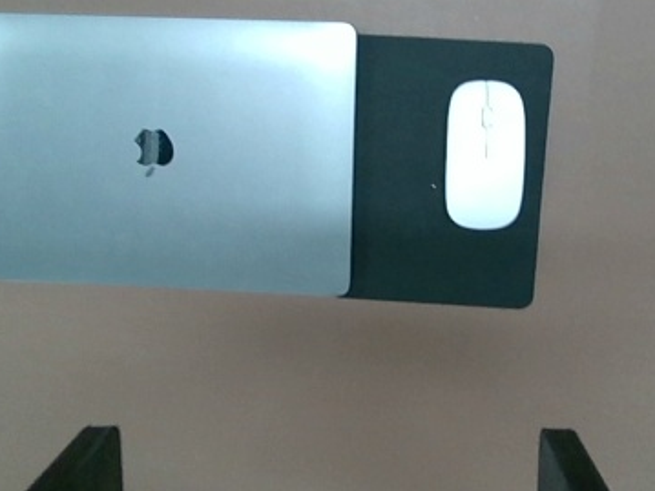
range to the mat at (400, 170): 54.6cm
measured distance the mat at (400, 170) to the spot at (495, 455): 25.2cm
the spot at (488, 152) to the spot at (166, 307) straight line: 29.0cm
the spot at (216, 52) distance from lens: 53.2cm
the spot at (170, 417) camera distance: 62.3cm
